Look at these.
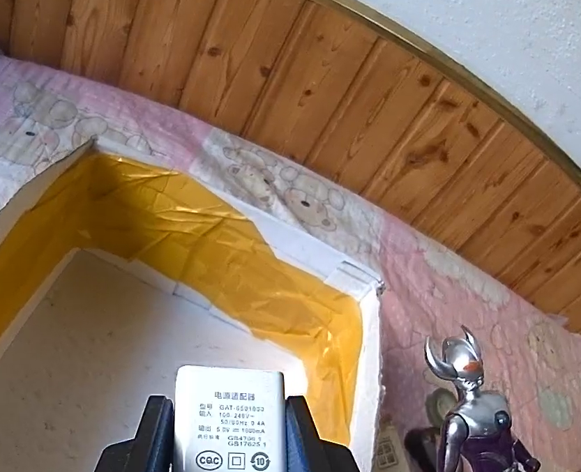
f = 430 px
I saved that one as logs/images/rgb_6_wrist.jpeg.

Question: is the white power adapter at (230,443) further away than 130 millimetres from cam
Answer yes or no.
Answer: No

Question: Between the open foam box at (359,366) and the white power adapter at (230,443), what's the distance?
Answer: 177 millimetres

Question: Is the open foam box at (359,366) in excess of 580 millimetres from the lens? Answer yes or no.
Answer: No

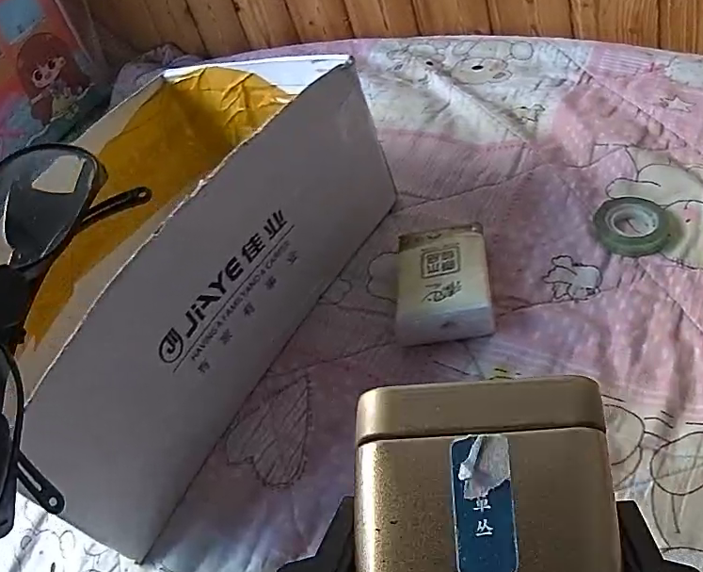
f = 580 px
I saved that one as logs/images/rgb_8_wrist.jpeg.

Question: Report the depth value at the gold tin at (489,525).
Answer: 85 millimetres

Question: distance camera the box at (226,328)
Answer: 315 millimetres

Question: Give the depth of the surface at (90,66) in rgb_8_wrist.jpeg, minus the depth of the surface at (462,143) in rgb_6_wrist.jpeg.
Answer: 369 millimetres

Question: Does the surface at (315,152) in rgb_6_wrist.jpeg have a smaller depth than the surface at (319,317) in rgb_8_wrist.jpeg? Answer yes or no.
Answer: No

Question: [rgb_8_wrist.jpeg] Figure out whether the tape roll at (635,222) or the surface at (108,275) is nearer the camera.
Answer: The tape roll at (635,222)

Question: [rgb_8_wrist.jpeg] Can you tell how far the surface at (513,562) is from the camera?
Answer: 81 millimetres

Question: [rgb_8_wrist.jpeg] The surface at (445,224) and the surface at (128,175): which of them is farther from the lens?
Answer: The surface at (128,175)

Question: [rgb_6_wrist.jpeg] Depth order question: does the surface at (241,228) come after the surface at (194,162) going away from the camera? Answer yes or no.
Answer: No

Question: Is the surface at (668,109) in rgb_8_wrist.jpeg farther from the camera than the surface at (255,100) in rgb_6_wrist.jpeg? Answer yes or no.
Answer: No

